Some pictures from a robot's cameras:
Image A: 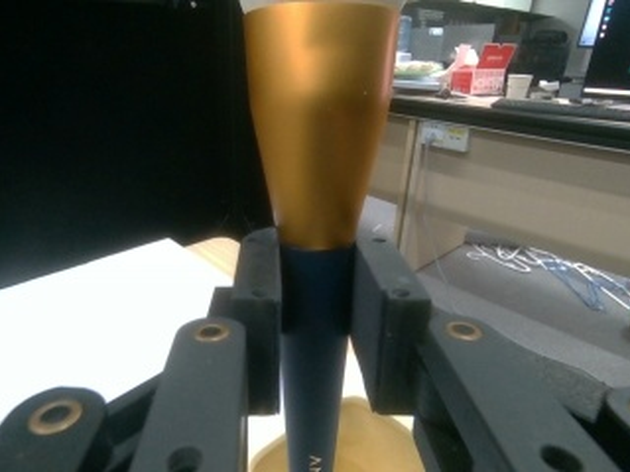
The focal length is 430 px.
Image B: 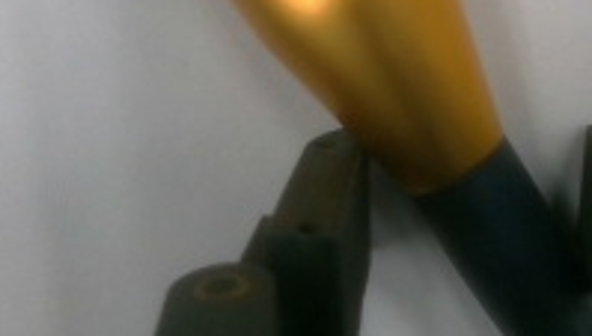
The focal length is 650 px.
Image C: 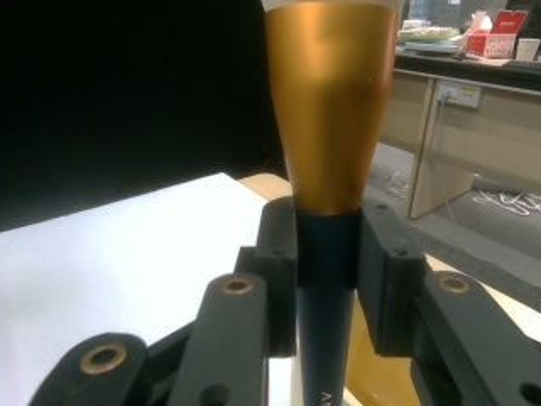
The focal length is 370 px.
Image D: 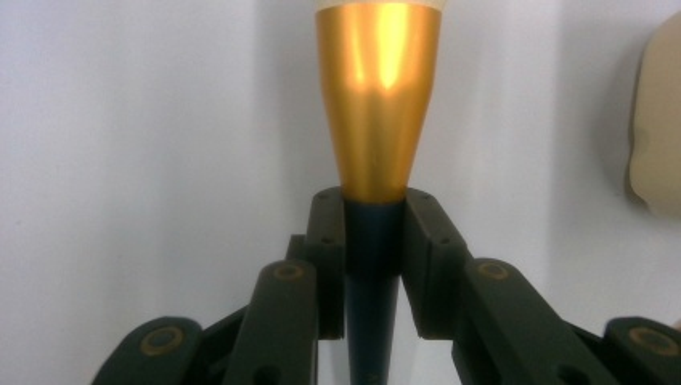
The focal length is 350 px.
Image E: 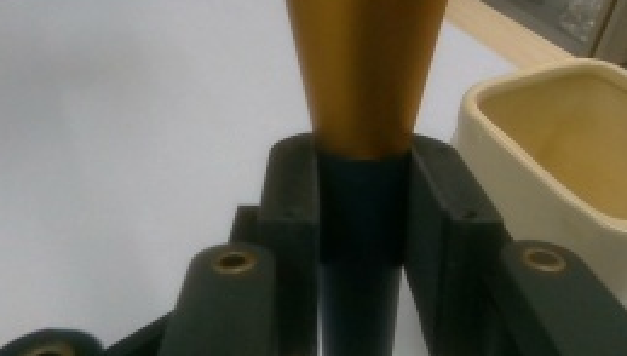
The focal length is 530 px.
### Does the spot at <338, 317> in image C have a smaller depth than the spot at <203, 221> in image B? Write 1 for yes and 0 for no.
1

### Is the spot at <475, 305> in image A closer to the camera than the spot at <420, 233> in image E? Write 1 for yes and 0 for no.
0

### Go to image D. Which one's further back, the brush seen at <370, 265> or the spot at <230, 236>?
the spot at <230, 236>

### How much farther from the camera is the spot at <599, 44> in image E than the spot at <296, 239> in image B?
160 centimetres

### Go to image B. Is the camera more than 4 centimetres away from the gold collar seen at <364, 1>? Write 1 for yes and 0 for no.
1

